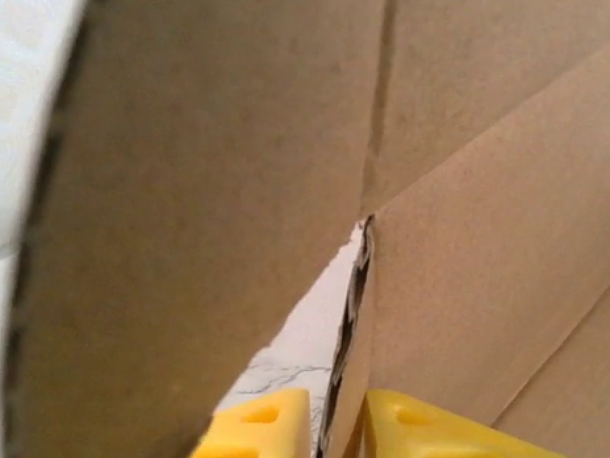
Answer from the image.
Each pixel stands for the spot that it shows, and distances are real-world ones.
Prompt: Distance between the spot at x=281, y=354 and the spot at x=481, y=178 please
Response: approx 207 millimeters

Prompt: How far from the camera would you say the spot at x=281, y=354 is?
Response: Somewhere near 288 millimeters.

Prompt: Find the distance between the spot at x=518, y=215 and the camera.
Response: Depth: 132 millimeters.

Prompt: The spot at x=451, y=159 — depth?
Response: Close to 91 millimeters.

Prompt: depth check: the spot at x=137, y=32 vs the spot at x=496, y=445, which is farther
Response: The more distant is the spot at x=496, y=445.

